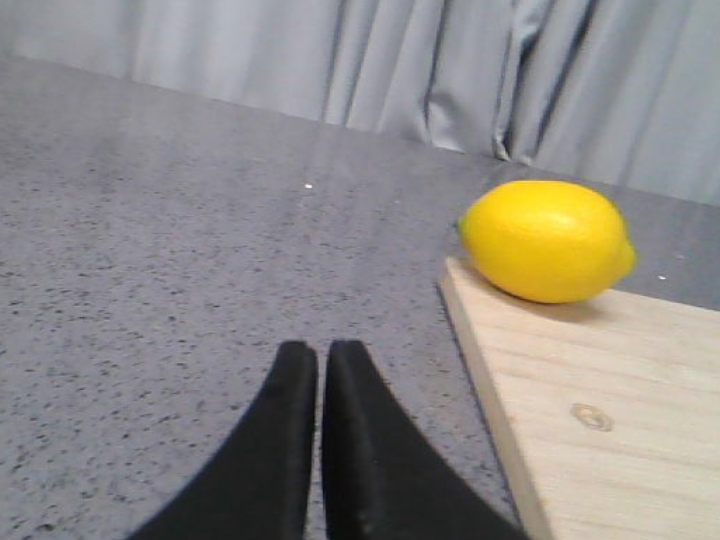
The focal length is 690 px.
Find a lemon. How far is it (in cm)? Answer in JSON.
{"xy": [549, 241], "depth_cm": 34.5}
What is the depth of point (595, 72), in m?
0.701
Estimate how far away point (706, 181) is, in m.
0.767
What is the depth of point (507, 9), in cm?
66.0
